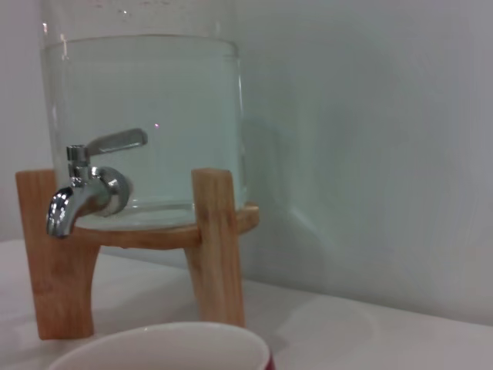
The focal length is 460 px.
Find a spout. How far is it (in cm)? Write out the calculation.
Location: (75, 200)
Opposite edges: (46, 225), (102, 182)
Apparent size = sqrt((102 - 46)^2 + (225 - 182)^2) = 71 px
Actual size ≈ 4.4 cm
Distance = focal length * actual size / apparent size = 460 * 4.4 / 71 = 28.5 cm
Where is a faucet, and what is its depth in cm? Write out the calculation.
Location: (98, 190)
Opposite edges: (68, 173), (129, 193)
Apparent size = sqrt((129 - 68)^2 + (193 - 173)^2) = 64 px
Actual size ≈ 4.3 cm
Distance = focal length * actual size / apparent size = 460 * 4.3 / 64 = 30.9 cm
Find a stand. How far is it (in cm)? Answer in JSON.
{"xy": [62, 264], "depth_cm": 38.7}
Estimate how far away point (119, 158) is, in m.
0.318
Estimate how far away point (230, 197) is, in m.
0.305
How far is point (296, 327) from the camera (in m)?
0.402
